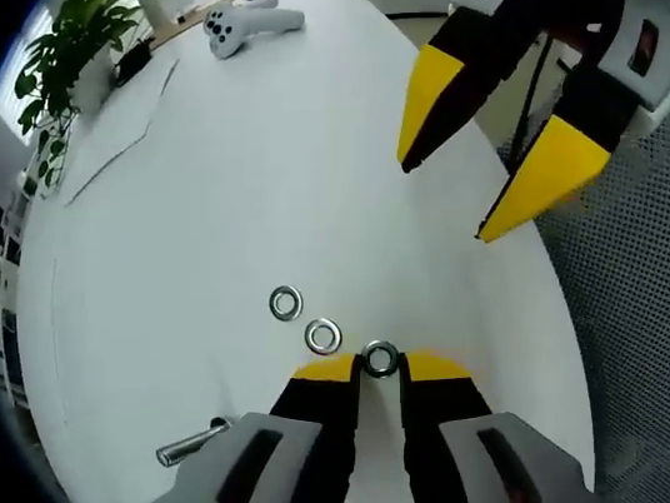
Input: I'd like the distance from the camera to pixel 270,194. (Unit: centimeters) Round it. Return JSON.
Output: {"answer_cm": 17}
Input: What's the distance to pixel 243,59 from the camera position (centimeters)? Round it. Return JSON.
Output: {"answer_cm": 25}
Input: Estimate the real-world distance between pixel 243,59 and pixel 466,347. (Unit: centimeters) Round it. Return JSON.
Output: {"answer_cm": 36}
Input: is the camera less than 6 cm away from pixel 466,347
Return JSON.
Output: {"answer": false}
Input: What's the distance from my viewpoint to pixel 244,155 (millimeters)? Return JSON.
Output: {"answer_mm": 187}
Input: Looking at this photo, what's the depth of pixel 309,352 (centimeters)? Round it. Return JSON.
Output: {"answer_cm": 13}
